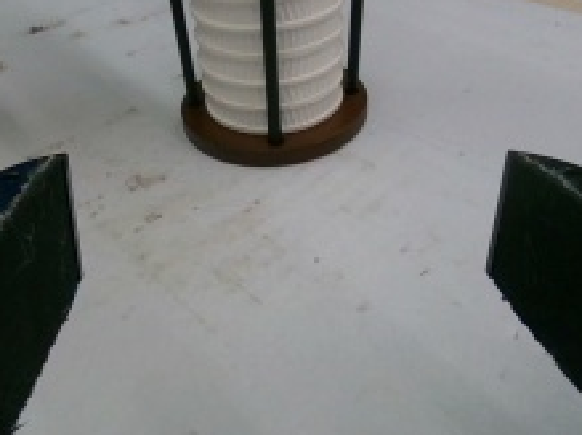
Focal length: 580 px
Which is farther away in this picture, pixel (431, 271) or pixel (463, 107)?
1. pixel (463, 107)
2. pixel (431, 271)
1
Which is farther away in this picture, pixel (442, 160) or pixel (280, 359)?
1. pixel (442, 160)
2. pixel (280, 359)
1
Which is farther away in this picture, pixel (381, 216) or pixel (190, 70)?
1. pixel (381, 216)
2. pixel (190, 70)
2
distance from camera to pixel (320, 136)?
1. 15.4 centimeters
2. 116.1 centimeters
3. 59.2 centimeters
4. 30.2 centimeters
4
Distance from pixel (442, 160) to pixel (320, 136)?
1. 6.3 centimeters
2. 4.0 centimeters
1
